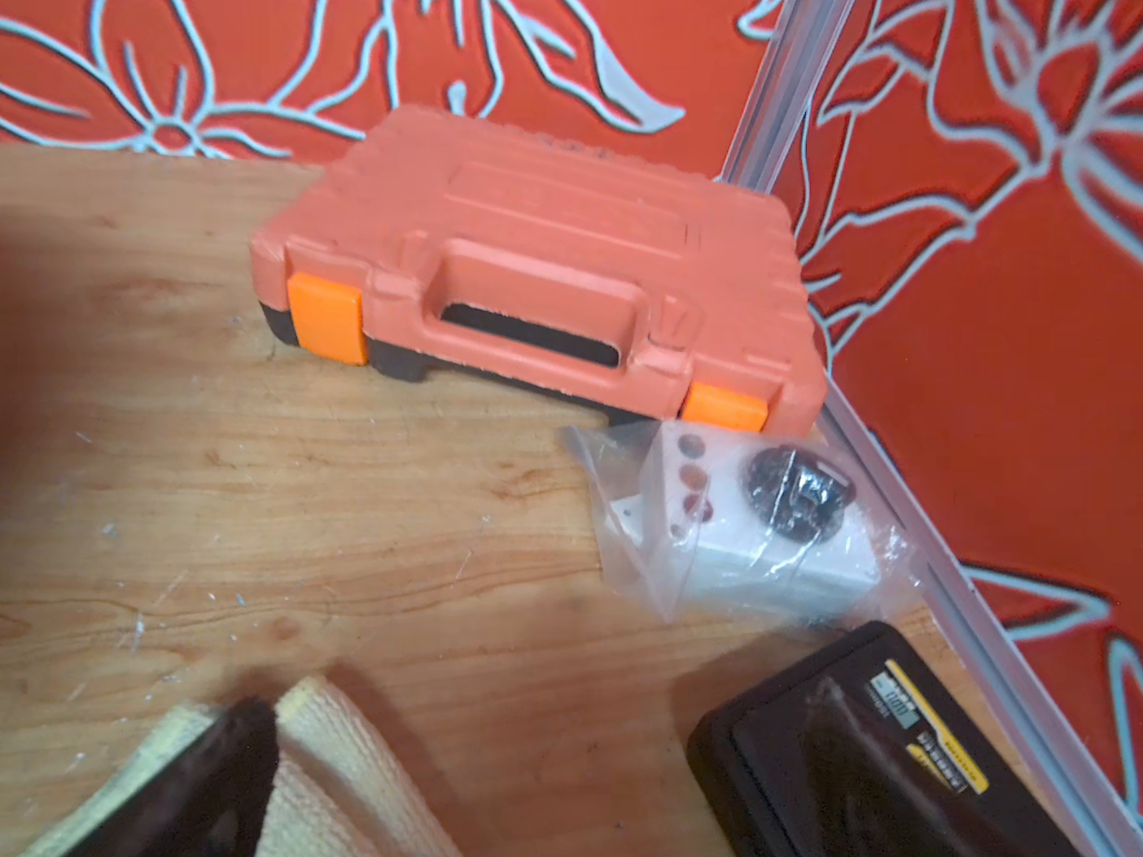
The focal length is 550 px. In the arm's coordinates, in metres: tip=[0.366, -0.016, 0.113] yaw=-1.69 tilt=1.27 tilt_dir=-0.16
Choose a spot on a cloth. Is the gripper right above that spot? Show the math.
Cloth: pixel (356, 849)
Going straight down, the gripper lands at: (497, 847)
Gap right in the image ≈ -0.039 m
Gap up in the image ≈ -0.005 m
Image right, in the arm's axes = (cos(yaw), sin(yaw)) = (cos(-1.69), sin(-1.69)) = (-0.119, -0.993)
Image up, in the arm's axes = (-sin(yaw), cos(yaw)) = (0.993, -0.119)
Move = gap right × image right + gap up × image up = -0.039 × (-0.119, -0.993) + (-0.005) × (0.993, -0.119) = (0.000, 0.039) m
New position = tip + move = (0.366, -0.016) + (0.000, 0.039) = (0.366, 0.023) m
Distance to move = √(0.000² + 0.039²) = 0.039 m
Lined up (within 0.02 m)? 0.039 ≥ 0.02, so no
